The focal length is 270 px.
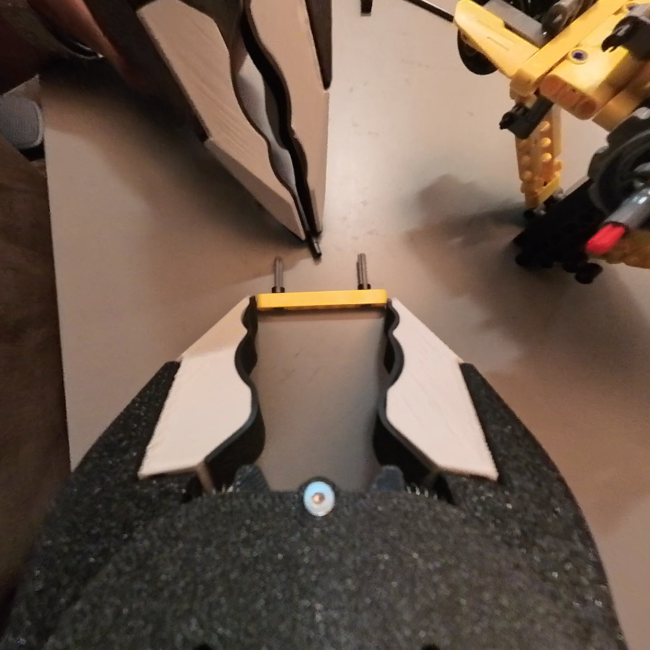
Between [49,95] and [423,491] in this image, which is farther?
[49,95]

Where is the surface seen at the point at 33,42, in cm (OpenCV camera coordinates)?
(-18.2, -17.7, 17.0)

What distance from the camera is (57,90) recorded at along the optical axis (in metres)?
0.190

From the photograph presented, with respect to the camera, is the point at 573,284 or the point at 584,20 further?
the point at 573,284

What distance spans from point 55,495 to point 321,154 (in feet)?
0.675

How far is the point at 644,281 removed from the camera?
0.514ft

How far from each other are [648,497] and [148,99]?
370mm

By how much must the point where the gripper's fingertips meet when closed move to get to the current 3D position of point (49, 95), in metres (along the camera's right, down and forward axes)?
(-0.190, -0.144, 0.036)

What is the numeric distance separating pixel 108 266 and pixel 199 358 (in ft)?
0.386

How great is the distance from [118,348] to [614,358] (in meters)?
0.269

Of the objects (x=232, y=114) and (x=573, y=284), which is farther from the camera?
(x=573, y=284)

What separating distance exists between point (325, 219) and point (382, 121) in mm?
84

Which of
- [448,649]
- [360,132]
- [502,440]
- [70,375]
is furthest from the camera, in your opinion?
[360,132]

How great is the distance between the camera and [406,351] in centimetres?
9.6

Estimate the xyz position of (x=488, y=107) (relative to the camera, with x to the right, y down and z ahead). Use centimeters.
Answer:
(11.2, -14.8, 18.6)

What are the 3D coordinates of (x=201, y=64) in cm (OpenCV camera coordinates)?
(-4.8, -10.3, 10.7)

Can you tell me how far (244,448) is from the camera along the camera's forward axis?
2.70 inches

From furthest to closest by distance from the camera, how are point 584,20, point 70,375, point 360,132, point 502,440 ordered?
point 360,132
point 70,375
point 584,20
point 502,440

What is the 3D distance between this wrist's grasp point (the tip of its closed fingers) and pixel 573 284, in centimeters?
14.3

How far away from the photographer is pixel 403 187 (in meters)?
0.172

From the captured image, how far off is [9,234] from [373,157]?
20.8cm

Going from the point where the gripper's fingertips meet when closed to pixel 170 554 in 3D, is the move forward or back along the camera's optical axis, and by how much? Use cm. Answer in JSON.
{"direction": "back", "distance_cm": 10.8}

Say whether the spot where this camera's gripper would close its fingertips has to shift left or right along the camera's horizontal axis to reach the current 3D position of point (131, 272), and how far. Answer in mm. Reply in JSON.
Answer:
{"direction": "left", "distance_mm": 113}

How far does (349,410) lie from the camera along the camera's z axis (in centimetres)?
14.2

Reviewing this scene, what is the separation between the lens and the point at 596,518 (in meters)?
0.129

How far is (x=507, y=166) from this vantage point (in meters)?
0.176

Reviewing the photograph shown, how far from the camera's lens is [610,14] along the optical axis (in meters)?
0.105
